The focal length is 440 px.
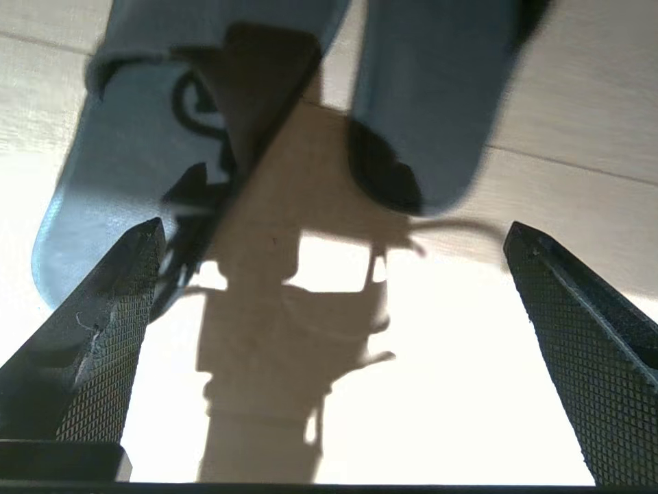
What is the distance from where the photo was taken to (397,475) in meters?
0.297

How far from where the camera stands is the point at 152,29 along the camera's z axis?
220 mm

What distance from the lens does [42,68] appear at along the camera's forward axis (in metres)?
0.216

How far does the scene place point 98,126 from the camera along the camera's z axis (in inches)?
8.73

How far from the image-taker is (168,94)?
224mm

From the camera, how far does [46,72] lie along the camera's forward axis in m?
0.217

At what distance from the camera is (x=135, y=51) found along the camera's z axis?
0.723 feet

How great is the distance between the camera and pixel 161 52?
0.222 meters

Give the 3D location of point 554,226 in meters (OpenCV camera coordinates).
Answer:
(0.138, -0.012, 0.280)

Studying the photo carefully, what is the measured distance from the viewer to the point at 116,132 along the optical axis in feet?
0.727
